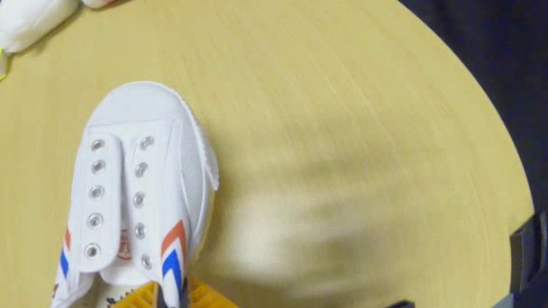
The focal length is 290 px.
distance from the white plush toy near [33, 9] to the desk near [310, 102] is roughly eighteen inches
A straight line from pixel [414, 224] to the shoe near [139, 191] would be eight inches long.
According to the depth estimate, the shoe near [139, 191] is five inches from the camera.
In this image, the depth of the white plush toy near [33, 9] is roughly eleven inches.
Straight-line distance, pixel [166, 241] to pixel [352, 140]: seven inches.
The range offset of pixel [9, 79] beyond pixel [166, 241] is eight inches.
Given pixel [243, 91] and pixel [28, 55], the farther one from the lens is pixel [28, 55].
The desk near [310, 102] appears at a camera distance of ten inches.
